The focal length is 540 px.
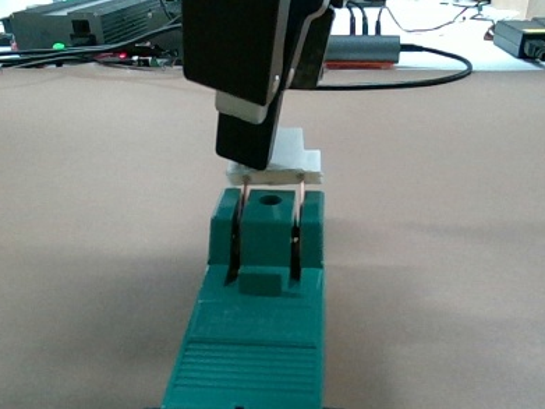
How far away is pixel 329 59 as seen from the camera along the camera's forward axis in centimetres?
65.5

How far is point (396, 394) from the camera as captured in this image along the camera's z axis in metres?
0.179

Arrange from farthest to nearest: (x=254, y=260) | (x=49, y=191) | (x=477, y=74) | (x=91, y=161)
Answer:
(x=477, y=74)
(x=91, y=161)
(x=49, y=191)
(x=254, y=260)

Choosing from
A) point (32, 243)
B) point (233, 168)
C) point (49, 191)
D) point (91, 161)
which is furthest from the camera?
point (91, 161)

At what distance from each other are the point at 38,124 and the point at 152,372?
0.338 m

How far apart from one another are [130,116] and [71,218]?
7.55 inches

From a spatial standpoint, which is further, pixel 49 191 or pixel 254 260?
pixel 49 191

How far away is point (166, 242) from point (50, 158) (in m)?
0.163

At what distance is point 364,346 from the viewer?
0.661 feet

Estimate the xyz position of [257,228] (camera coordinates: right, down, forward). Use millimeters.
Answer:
(-5, 9, 193)

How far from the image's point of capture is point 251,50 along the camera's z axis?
0.170 meters

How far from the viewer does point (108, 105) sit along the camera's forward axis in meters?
0.514

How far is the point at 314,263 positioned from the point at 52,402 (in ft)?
0.339

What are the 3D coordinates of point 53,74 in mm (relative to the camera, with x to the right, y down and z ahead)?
(-247, -145, 632)

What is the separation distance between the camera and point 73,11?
71.7 centimetres

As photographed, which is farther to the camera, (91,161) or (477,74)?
(477,74)

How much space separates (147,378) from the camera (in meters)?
0.190

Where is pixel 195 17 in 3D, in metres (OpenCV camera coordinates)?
(-0.023, -0.056, 0.171)

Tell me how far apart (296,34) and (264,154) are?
4.3 cm

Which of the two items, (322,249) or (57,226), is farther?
(57,226)

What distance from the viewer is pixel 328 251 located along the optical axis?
26.5cm

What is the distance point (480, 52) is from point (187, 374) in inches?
26.09

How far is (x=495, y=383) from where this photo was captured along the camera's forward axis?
0.181 metres
